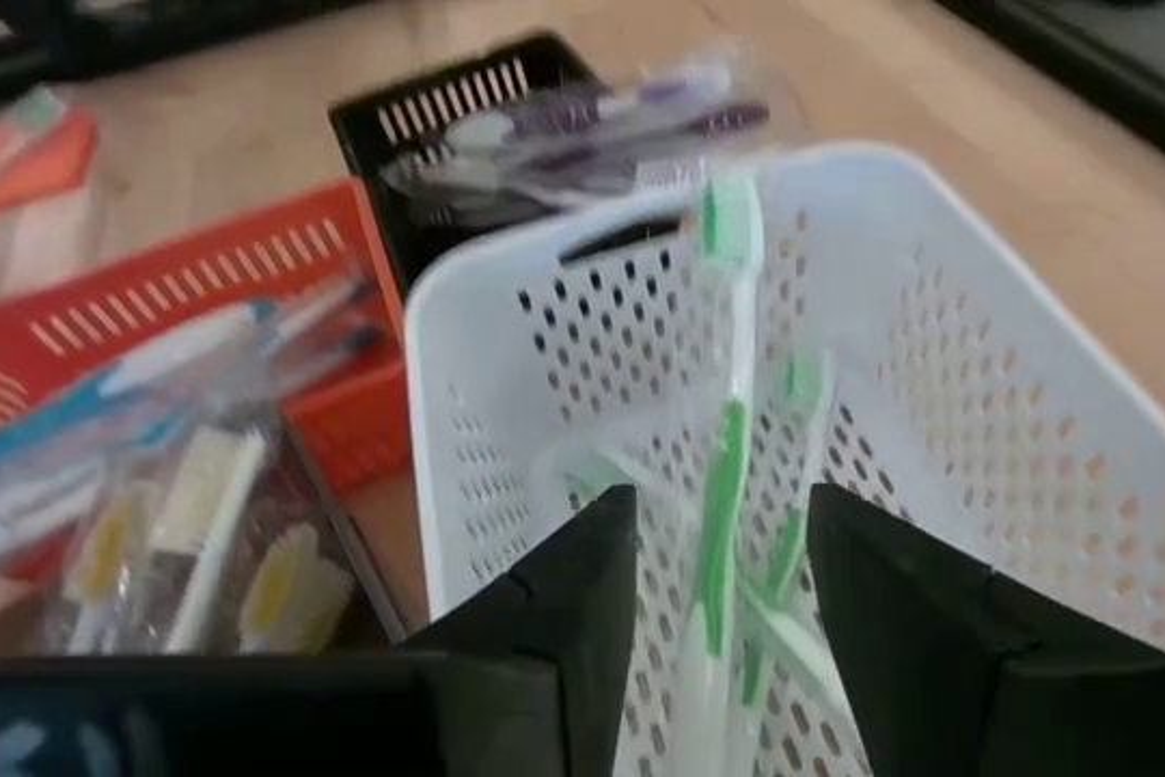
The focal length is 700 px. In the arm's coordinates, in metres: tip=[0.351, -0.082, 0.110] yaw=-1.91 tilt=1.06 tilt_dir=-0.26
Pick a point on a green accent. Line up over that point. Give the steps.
Green accent: pixel (728, 467)
Going straight down, the gripper lands at: (744, 698)
Error right in the picture ≈ 0.002 m
Error up in the picture ≈ 0.041 m
Picture right, in the arm's axes = (cos(yaw), sin(yaw)) = (cos(-1.91), sin(-1.91)) = (-0.333, -0.943)
Picture up, in the arm's axes = (-sin(yaw), cos(yaw)) = (0.943, -0.333)
Move = error right × picture right + error up × picture up = 0.002 × (-0.333, -0.943) + 0.041 × (0.943, -0.333) = (0.038, -0.016) m
Goal = tip + move = (0.351, -0.082) + (0.038, -0.016) = (0.389, -0.098) m
Length of the move = √(0.038² + (-0.016)²) = 0.041 m
Lined up before moving (within 0.02 m)? 0.041 ≥ 0.02, so no
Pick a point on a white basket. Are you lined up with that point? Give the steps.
White basket: pixel (1002, 434)
Going straight down, the gripper lands at: (744, 698)
Error right in the picture ≈ 0.074 m
Error up in the picture ≈ 0.055 m
Picture right, in the arm's axes = (cos(yaw), sin(yaw)) = (cos(-1.91), sin(-1.91)) = (-0.333, -0.943)
Picture up, in the arm's axes = (-sin(yaw), cos(yaw)) = (0.943, -0.333)
Move = error right × picture right + error up × picture up = 0.074 × (-0.333, -0.943) + 0.055 × (0.943, -0.333) = (0.027, -0.088) m
Goal = tip + move = (0.351, -0.082) + (0.027, -0.088) = (0.378, -0.170) m
Length of the move = √(0.027² + (-0.088)²) = 0.092 m
Lined up (within 0.02 m)? 0.092 ≥ 0.02, so no
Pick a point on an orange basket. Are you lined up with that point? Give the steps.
Orange basket: pixel (37, 337)
Going straight down, the gripper lands at: (744, 698)
Error right in the picture ≈ -0.252 m
Error up in the picture ≈ 0.126 m
Picture right, in the arm's axes = (cos(yaw), sin(yaw)) = (cos(-1.91), sin(-1.91)) = (-0.333, -0.943)
Picture up, in the arm's axes = (-sin(yaw), cos(yaw)) = (0.943, -0.333)
Move = error right × picture right + error up × picture up = -0.252 × (-0.333, -0.943) + 0.126 × (0.943, -0.333) = (0.203, 0.196) m
Goal = tip + move = (0.351, -0.082) + (0.203, 0.196) = (0.554, 0.114) m
Length of the move = √(0.203² + 0.196²) = 0.282 m
Lined up (within 0.02 m)? 0.282 ≥ 0.02, so no
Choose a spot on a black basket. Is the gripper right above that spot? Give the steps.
Black basket: pixel (393, 119)
Going straight down, the gripper lands at: (744, 698)
Error right in the picture ≈ -0.141 m
Error up in the picture ≈ 0.252 m
Picture right, in the arm's axes = (cos(yaw), sin(yaw)) = (cos(-1.91), sin(-1.91)) = (-0.333, -0.943)
Picture up, in the arm's axes = (-sin(yaw), cos(yaw)) = (0.943, -0.333)
Move = error right × picture right + error up × picture up = -0.141 × (-0.333, -0.943) + 0.252 × (0.943, -0.333) = (0.285, 0.049) m
Goal = tip + move = (0.351, -0.082) + (0.285, 0.049) = (0.636, -0.033) m
Length of the move = √(0.285² + 0.049²) = 0.289 m
Lined up (within 0.02 m)? 0.289 ≥ 0.02, so no
